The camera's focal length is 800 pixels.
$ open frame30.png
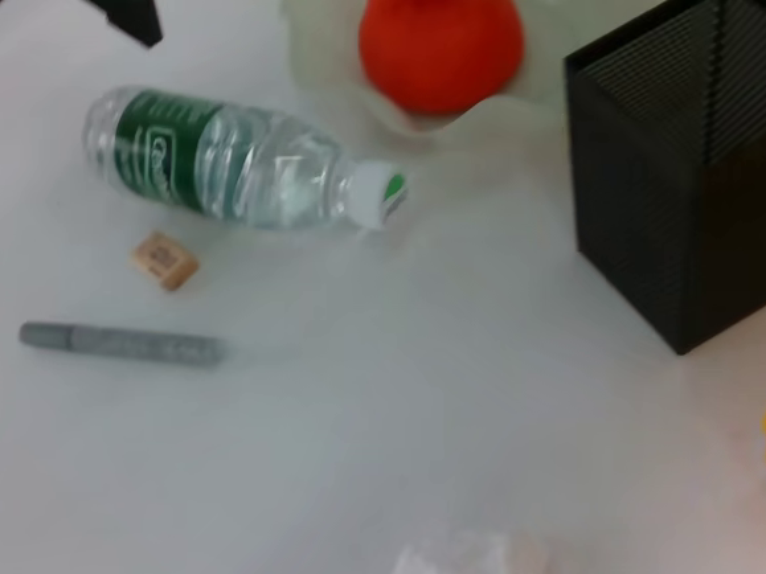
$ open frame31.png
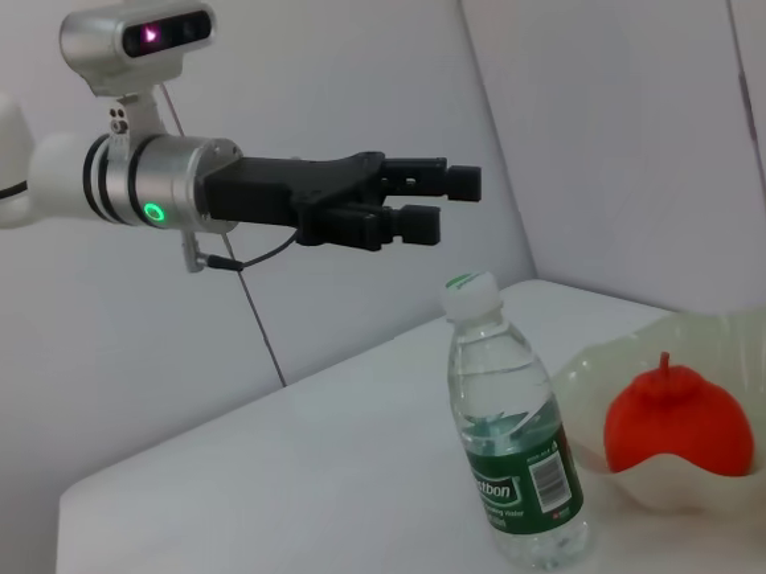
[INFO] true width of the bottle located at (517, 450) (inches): 2.3
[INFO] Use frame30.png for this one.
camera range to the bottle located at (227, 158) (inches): 15.1
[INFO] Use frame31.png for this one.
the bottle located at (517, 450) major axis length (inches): 7.1
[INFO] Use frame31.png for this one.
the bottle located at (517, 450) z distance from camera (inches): 17.7
